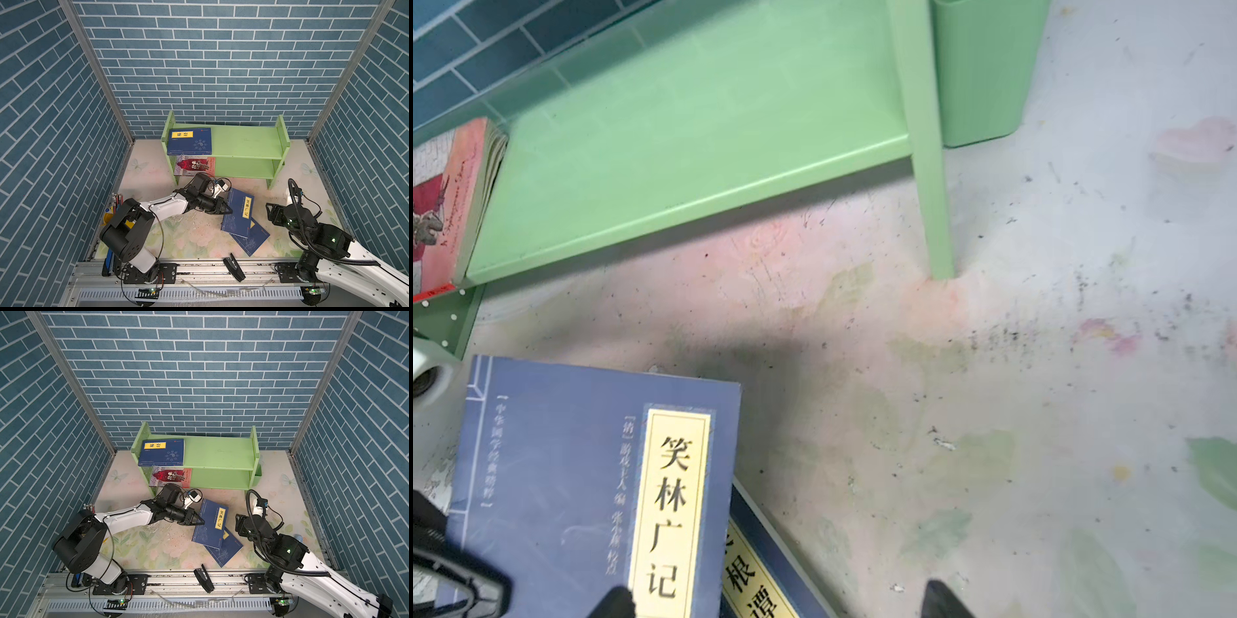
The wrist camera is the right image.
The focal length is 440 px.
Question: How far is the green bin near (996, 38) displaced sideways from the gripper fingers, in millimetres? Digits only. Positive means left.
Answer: -132

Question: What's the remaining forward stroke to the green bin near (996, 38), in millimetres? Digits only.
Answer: 236

